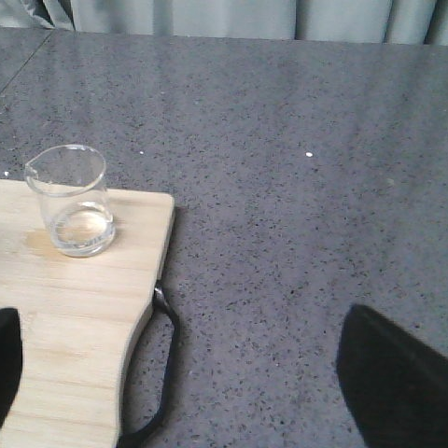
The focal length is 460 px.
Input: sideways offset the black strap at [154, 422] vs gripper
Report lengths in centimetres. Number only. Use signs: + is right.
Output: -1.7
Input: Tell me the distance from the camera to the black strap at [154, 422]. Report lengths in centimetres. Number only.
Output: 23.2
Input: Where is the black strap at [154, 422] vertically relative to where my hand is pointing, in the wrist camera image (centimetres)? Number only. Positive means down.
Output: 10.9
